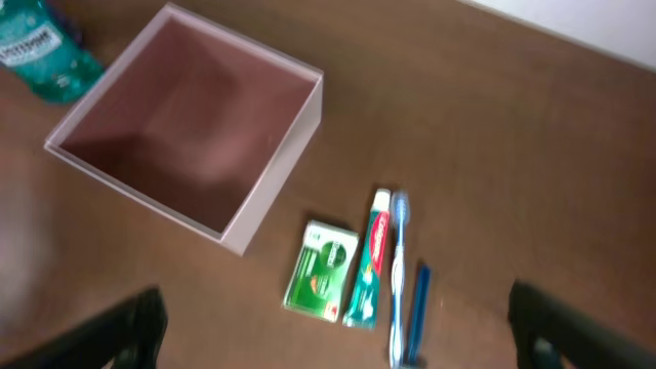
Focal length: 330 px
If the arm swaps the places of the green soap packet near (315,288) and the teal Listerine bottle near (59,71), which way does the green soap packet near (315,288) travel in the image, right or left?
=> left
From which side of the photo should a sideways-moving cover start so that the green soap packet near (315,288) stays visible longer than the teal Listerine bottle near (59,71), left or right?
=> left
